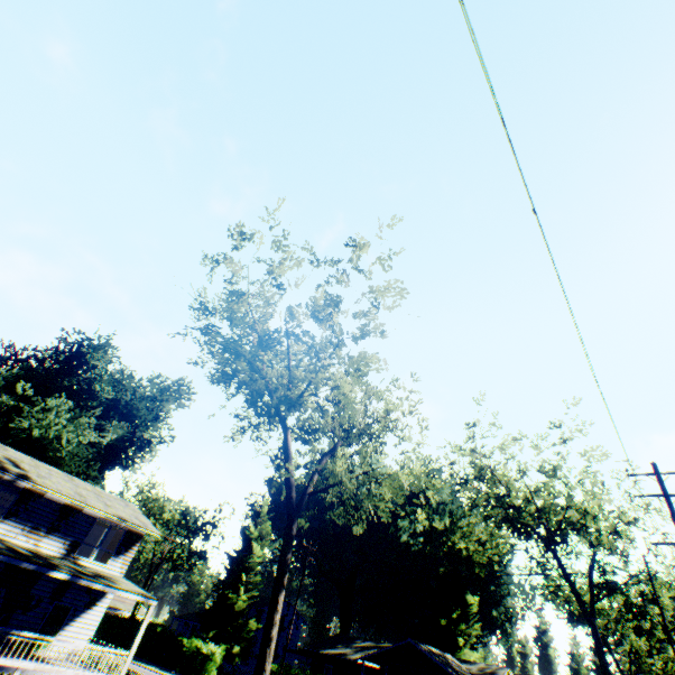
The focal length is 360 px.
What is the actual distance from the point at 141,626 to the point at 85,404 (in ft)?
98.3

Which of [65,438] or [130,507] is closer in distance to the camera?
[130,507]

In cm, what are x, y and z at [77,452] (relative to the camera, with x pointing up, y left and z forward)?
(-1183, 2656, 3771)

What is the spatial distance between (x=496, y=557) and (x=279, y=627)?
37639 mm

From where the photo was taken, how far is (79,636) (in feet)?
73.3

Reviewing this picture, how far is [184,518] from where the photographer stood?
63.9 meters

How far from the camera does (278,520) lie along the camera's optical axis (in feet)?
223

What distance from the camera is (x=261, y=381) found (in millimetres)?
21414

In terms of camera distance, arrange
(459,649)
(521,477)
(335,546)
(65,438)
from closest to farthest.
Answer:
(65,438) < (521,477) < (459,649) < (335,546)

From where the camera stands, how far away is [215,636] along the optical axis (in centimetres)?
4203

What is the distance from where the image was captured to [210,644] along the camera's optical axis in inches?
1502

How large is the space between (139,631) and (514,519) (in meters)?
35.4

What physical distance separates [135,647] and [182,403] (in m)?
30.0

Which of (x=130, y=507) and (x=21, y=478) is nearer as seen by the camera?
(x=21, y=478)

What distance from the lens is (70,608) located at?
22379 mm

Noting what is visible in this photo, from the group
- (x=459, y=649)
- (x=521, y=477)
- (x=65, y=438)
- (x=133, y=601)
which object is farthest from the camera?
(x=133, y=601)

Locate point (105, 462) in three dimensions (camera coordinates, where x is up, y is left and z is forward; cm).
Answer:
(-1360, 2503, 3980)

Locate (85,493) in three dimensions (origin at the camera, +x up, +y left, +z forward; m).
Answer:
(-10.79, 17.28, 25.34)

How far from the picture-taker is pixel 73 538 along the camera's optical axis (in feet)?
76.3

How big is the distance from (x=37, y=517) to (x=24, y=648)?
6.55m

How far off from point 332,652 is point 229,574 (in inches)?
602

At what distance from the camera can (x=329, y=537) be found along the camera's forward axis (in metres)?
57.9
